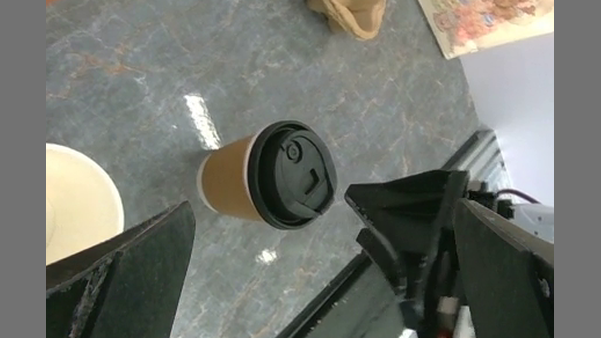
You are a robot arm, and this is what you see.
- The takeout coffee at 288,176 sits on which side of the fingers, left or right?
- left
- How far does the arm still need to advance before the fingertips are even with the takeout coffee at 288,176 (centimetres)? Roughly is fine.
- roughly 13 cm
